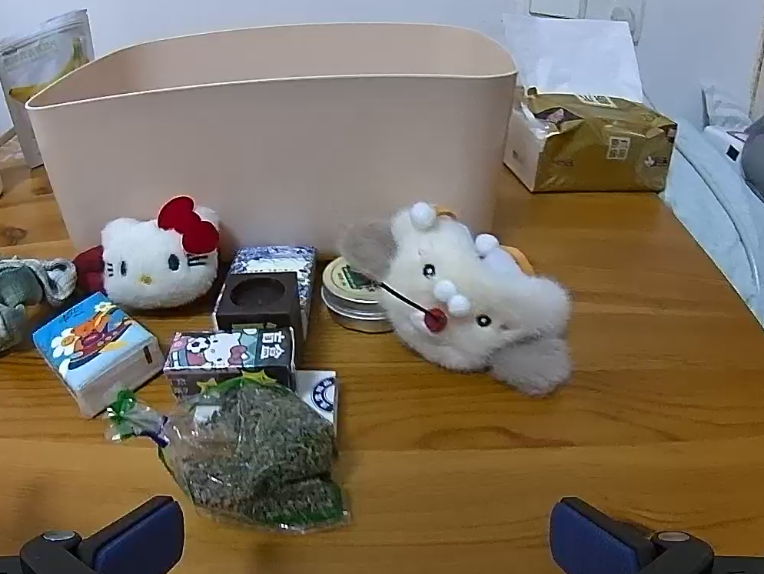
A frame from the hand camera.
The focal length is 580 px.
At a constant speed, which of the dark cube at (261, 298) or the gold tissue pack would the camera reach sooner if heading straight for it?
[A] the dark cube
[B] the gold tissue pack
A

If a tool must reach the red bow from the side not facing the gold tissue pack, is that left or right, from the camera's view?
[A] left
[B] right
A

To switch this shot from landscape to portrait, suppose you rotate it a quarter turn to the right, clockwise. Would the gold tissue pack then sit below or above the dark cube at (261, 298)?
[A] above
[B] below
B

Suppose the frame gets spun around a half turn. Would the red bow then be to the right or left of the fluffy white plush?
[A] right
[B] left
A

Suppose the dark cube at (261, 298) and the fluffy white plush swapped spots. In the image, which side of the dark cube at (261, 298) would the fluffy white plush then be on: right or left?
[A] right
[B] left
B

